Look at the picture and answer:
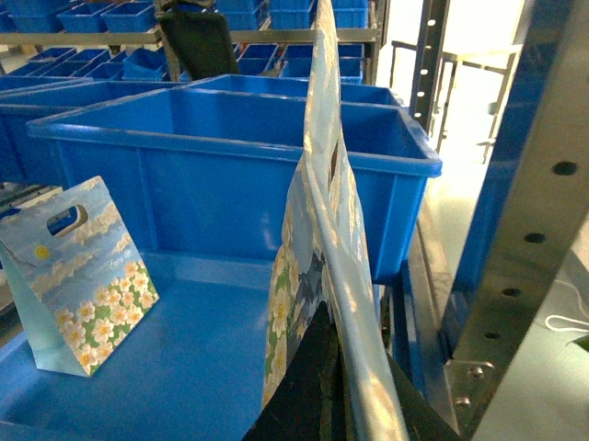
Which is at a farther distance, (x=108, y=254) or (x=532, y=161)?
(x=108, y=254)

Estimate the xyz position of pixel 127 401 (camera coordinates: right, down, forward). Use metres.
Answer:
(-0.148, 0.147, 0.318)

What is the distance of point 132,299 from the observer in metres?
0.39

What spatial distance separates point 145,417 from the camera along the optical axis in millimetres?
306

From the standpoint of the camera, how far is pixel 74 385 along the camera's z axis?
0.33m

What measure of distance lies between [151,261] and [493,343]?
15.30 inches

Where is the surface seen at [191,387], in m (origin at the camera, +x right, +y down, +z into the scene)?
(-0.097, 0.141, 0.332)

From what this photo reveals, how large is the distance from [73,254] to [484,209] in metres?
0.34

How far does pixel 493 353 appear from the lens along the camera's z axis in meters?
0.30

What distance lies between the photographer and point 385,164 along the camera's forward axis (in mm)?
372

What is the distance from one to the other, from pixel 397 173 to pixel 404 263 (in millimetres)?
137

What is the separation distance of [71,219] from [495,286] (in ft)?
1.15

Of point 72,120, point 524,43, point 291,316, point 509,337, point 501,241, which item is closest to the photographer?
point 291,316

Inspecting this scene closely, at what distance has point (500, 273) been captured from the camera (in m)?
0.26

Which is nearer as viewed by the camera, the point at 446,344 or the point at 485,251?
the point at 485,251

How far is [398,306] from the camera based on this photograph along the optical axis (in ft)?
1.42

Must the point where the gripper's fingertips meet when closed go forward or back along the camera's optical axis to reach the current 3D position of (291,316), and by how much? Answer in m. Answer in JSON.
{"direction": "forward", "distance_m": 0.040}

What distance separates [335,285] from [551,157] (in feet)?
0.60

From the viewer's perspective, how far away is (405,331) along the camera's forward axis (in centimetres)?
39.7

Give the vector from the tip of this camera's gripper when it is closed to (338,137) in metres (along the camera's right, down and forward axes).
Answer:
(0.004, -0.054, 0.021)

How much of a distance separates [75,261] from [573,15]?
380 millimetres

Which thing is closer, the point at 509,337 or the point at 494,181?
the point at 494,181

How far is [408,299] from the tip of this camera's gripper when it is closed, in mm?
334

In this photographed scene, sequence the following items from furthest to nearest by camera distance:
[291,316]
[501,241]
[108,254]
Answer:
[108,254] > [501,241] > [291,316]

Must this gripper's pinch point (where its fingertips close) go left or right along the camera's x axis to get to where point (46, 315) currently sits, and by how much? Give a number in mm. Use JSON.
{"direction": "left", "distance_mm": 214}

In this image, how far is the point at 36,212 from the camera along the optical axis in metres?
0.30

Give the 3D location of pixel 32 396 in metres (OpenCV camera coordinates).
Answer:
(-0.229, 0.143, 0.319)
